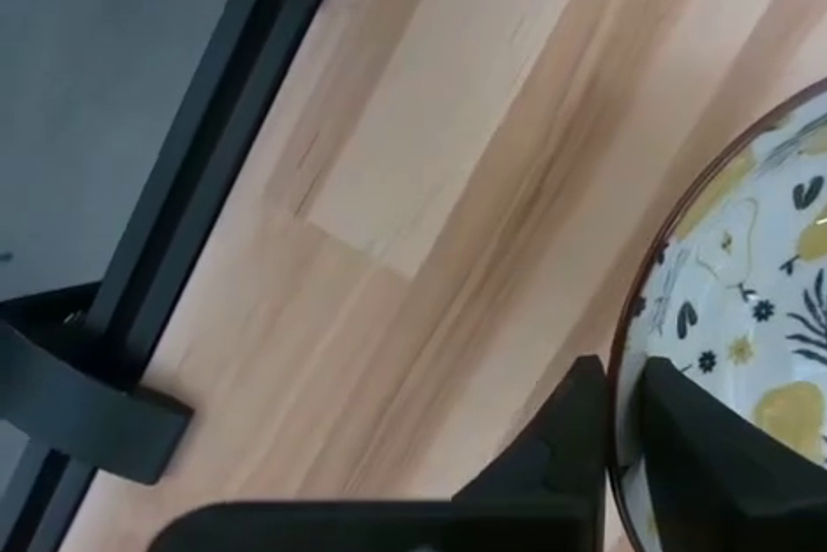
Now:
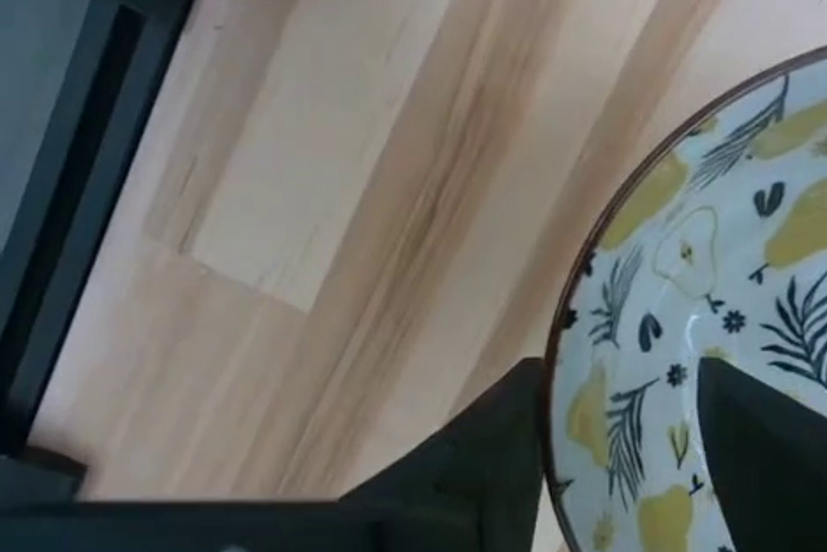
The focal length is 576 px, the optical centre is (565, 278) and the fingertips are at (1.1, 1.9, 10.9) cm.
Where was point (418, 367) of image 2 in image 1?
[512, 338]
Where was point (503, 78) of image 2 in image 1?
[615, 71]
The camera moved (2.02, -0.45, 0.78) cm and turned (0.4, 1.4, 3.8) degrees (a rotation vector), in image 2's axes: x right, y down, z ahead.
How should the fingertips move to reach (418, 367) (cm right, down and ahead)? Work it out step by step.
Match in image 1: (512, 338)
Lens distortion: small
Without the rotation = (512, 338) rotated by (-0.4, -1.4, -3.8) degrees = (502, 346)
Shift in x = 502 - 418 = 84 px
Pixels from centre = 502 - 565 = -63 px
Depth = (focal length * move right - pixels from centre * move ahead) / shift = (576 * 2.02 - (-63) * 0.78) / 84 = (1163.52 - (-49.14)) / 84 = 1212.66 / 84 = 14.4 cm
Right of the camera = (x - centre x) * depth / focal length = (418 - 565) * 14.4 / 576 = -3.7 cm
Down from the camera = (y - centre y) * depth / focal length = (367 - 278) * 14.4 / 576 = 2.2 cm
From the fingertips = (right, down, depth) - fingertips = (-3.7, 2.2, 14.4) - (1.1, 1.9, 10.9) = (-4.8, 0.3, 3.5) cm
Between the fingers? no
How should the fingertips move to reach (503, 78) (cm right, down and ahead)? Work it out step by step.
Match in image 1: (615, 71)
Lens distortion: small
Without the rotation = (615, 71) rotated by (-0.4, -1.4, -3.8) degrees = (587, 73)
Shift in x = 587 - 503 = 84 px
Pixels from centre = 587 - 565 = 22 px
Depth = (focal length * move right - pixels from centre * move ahead) / shift = (576 * 2.02 - 22 * 0.78) / 84 = (1163.52 - 17.16) / 84 = 1146.36 / 84 = 13.6 cm
Right of the camera = (x - centre x) * depth / focal length = (503 - 565) * 13.6 / 576 = -1.5 cm
Down from the camera = (y - centre y) * depth / focal length = (78 - 278) * 13.6 / 576 = -4.7 cm
From the fingertips = (right, down, depth) - fingertips = (-1.5, -4.7, 13.6) - (1.1, 1.9, 10.9) = (-2.6, -6.6, 2.7) cm
Between the fingers? no
